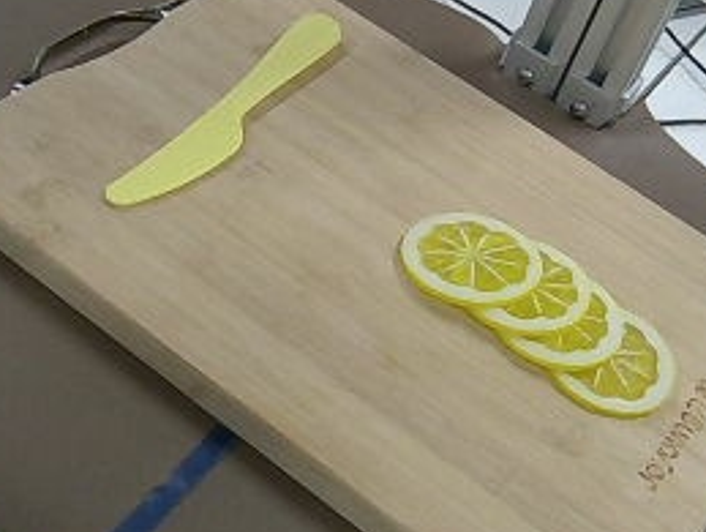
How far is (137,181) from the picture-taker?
0.51m

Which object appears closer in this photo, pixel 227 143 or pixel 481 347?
pixel 481 347

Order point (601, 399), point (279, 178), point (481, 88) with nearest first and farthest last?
point (601, 399), point (279, 178), point (481, 88)

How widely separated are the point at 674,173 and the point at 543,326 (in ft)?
0.55

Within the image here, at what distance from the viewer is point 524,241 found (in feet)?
1.76

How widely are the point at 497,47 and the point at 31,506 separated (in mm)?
363

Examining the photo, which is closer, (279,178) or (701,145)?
(279,178)

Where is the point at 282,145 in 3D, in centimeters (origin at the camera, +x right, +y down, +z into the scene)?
(-3.1, -5.3, 55.4)

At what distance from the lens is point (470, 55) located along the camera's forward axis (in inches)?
25.76

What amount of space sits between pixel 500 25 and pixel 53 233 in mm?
476

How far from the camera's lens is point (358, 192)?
0.55 metres

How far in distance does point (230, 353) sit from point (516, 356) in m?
0.12

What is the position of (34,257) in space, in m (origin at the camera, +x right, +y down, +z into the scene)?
(-0.122, -0.003, 0.482)

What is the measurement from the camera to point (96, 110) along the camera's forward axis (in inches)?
21.19

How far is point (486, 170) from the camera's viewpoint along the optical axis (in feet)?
1.90

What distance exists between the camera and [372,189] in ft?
1.80

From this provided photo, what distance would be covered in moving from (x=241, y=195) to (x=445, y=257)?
0.292 ft

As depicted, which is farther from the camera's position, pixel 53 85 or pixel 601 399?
pixel 53 85

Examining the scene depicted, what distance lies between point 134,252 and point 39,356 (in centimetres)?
5.5

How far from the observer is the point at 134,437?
45.2cm

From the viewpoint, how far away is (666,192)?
0.62 m

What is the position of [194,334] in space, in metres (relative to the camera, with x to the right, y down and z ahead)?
(-0.059, 0.025, 0.470)

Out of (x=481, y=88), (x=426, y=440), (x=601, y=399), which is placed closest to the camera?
(x=426, y=440)
